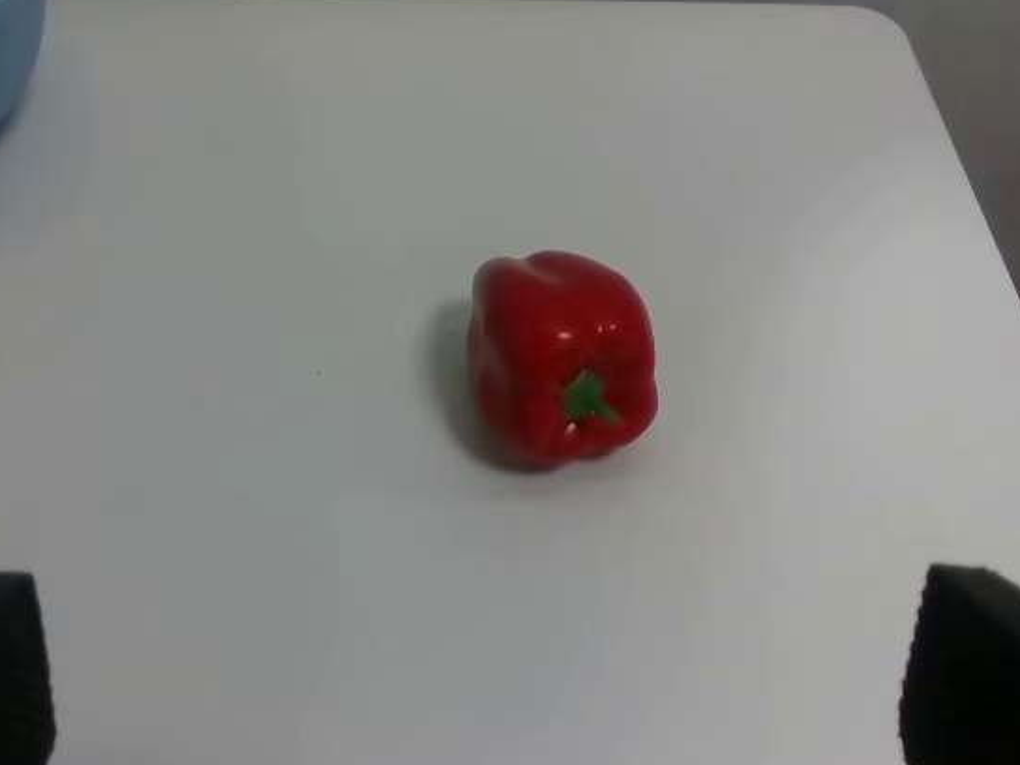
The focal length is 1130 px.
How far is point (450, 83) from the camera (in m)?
0.61
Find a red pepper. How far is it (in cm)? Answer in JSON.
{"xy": [561, 347], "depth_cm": 41.9}
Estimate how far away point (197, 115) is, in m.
0.58
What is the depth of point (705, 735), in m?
0.39
